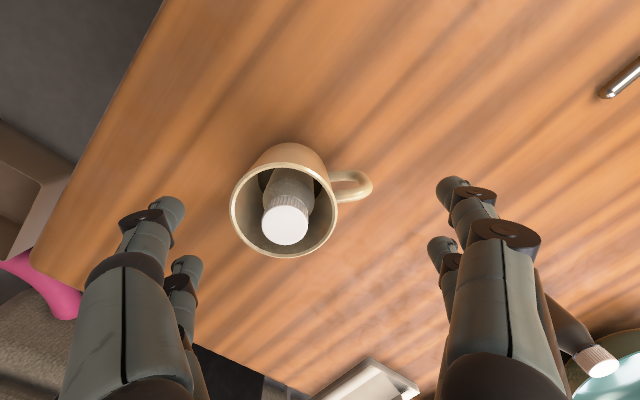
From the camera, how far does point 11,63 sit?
2.797 ft

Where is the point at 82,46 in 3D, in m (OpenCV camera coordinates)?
(-0.835, -0.540, 0.842)

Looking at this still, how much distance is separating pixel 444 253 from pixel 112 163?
320 mm

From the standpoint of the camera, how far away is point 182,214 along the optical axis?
0.122 meters

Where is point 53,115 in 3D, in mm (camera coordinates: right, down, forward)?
(-1030, -327, 927)

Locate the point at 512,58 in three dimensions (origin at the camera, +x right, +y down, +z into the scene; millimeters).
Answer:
(186, -137, 232)

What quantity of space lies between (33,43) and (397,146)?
131.4 centimetres

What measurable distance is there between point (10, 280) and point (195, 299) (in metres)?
1.911

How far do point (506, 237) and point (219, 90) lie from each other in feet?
0.818

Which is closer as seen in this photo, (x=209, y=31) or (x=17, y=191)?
(x=209, y=31)

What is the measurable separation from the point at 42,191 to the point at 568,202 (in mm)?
1435

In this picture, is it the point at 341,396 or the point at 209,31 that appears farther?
the point at 341,396

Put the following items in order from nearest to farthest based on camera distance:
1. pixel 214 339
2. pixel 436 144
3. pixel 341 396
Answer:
pixel 436 144 → pixel 214 339 → pixel 341 396

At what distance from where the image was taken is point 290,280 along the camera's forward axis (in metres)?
0.330

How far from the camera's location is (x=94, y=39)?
836 millimetres

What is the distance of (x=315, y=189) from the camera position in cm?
27.1

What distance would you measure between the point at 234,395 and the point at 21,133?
1.252 metres

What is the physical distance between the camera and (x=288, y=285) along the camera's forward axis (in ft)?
1.092

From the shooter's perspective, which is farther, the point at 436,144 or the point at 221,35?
the point at 436,144

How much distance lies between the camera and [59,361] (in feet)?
3.486

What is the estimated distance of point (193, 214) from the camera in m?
0.282

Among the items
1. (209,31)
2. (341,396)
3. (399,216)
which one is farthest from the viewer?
(341,396)

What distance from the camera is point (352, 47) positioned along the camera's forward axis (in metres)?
0.222
